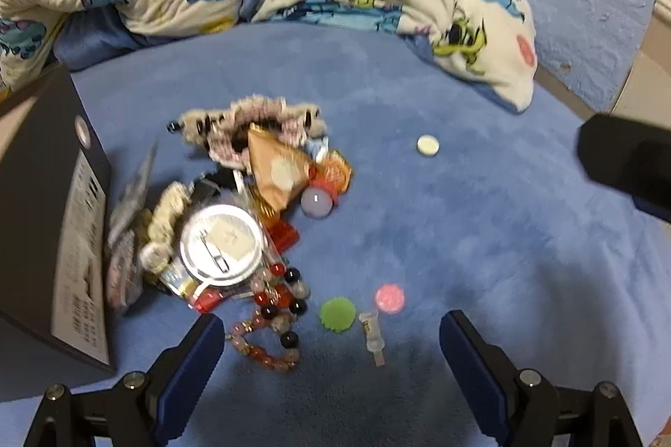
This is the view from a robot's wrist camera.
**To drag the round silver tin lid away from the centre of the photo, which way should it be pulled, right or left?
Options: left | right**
left

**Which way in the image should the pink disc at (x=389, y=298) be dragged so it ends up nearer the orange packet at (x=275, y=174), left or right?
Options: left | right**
left

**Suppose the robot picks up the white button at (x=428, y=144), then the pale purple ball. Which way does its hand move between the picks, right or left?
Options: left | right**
left

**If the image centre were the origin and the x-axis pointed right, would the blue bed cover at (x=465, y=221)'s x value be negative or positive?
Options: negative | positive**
positive

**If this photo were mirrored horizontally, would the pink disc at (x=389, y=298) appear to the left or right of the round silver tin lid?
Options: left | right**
left

